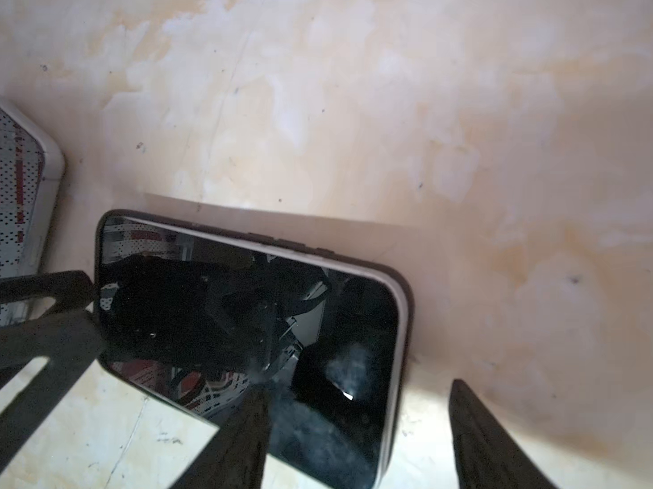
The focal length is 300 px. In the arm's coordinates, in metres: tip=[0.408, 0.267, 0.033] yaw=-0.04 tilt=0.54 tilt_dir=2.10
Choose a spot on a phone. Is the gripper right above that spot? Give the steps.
Phone: at (223, 311)
Where the gripper would land: (357, 393)
Gap right in the picture ~ -0.053 m
Gap up in the picture ~ 0.021 m
Picture right, in the arm's axes = (cos(yaw), sin(yaw)) = (cos(-0.04), sin(-0.04)) = (0.999, -0.040)
Picture up, in the arm's axes = (-sin(yaw), cos(yaw)) = (0.040, 0.999)
Move = gap right * picture right + gap up * picture up = -0.053 * (0.999, -0.040) + 0.021 * (0.040, 0.999) = (-0.052, 0.023) m
New position = tip + move = (0.408, 0.267) + (-0.052, 0.023) = (0.356, 0.290) m
Distance to move = sqrt((-0.052)**2 + 0.023**2) = 0.057 m
Lined up (within 0.02 m)? 0.057 >= 0.02, so no
